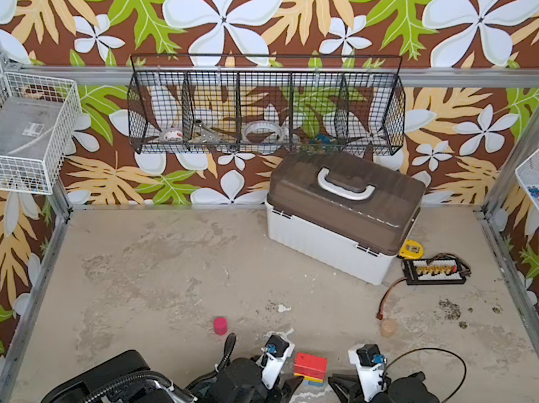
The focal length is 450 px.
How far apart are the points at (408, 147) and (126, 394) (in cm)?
90.1
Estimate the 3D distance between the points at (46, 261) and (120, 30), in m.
0.61
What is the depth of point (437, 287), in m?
1.07
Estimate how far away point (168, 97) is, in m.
0.98
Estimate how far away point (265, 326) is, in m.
1.00
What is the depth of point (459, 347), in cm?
97.2
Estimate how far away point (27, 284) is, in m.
1.09
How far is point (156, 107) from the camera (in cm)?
99.4
